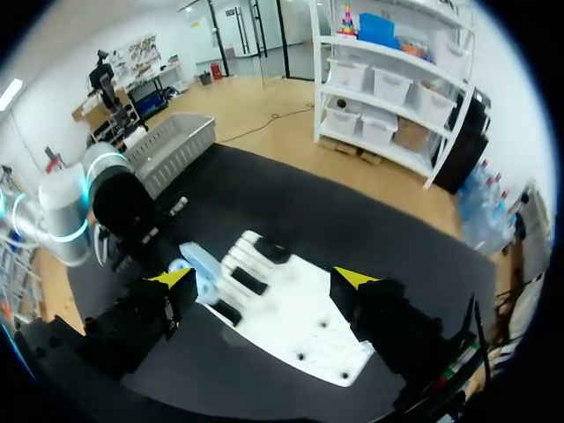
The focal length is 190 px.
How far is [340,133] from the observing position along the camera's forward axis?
1454 mm

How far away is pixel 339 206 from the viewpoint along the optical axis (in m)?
0.352

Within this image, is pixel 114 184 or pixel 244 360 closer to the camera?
pixel 114 184

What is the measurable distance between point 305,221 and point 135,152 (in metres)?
0.577

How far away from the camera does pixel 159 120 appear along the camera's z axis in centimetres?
256.0

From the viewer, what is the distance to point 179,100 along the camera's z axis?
3028mm

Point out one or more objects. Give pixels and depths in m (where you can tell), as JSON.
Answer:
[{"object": "case", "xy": [189, 264]}, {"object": "board", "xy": [295, 322], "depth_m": 0.237}]

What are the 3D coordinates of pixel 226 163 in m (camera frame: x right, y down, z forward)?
(-0.112, -0.108, 0.462)

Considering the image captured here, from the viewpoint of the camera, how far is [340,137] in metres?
1.452

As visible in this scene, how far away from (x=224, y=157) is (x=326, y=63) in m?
1.584

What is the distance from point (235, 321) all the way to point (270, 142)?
169.6 cm

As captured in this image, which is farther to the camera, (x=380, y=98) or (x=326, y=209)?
(x=380, y=98)

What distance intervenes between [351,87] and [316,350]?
1.495 m

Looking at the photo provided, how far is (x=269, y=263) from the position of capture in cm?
29.7

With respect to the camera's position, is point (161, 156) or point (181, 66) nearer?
point (161, 156)

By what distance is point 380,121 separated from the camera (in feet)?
3.766

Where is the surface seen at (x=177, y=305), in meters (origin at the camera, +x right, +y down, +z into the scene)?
(-0.046, 0.049, 0.074)

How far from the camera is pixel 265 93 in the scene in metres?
2.509
